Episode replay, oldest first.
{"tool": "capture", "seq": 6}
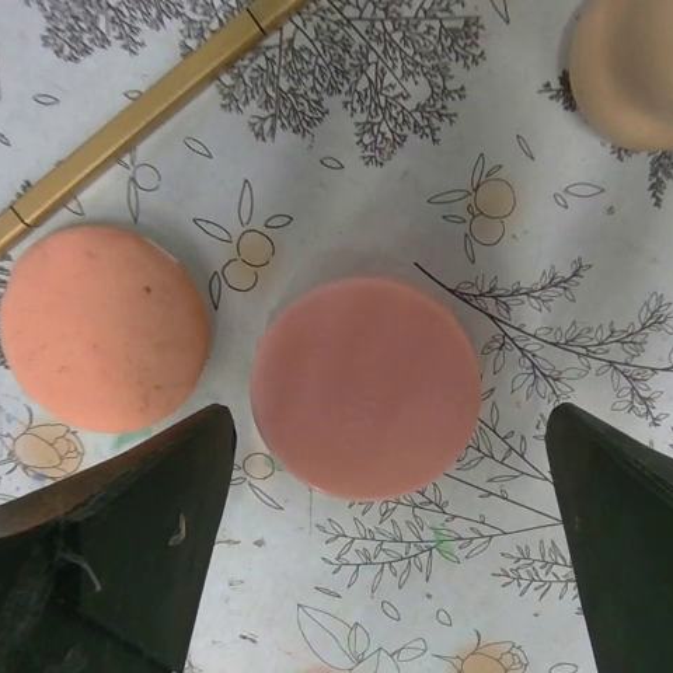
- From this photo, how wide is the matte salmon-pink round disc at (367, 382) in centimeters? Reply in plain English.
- 5.4 centimeters, roughly.
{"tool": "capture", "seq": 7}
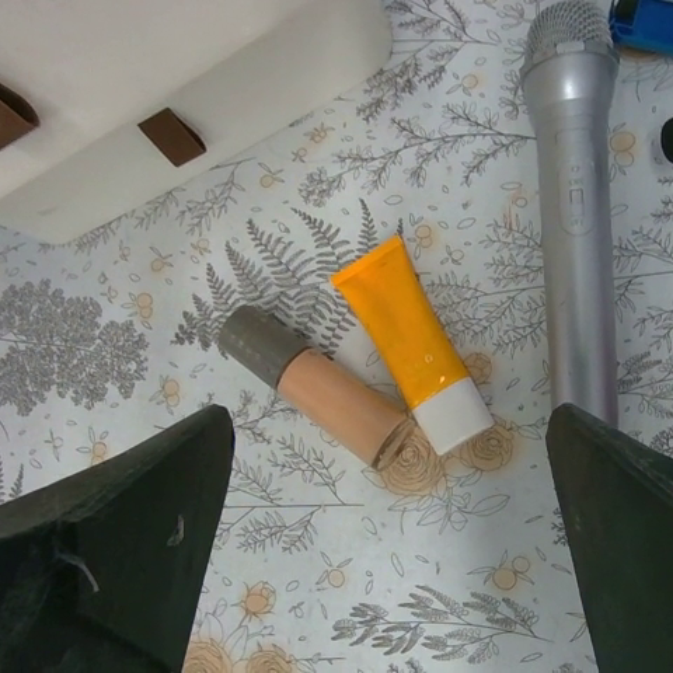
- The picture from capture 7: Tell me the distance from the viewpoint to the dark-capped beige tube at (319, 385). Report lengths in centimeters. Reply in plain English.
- About 31.4 centimeters from the camera.
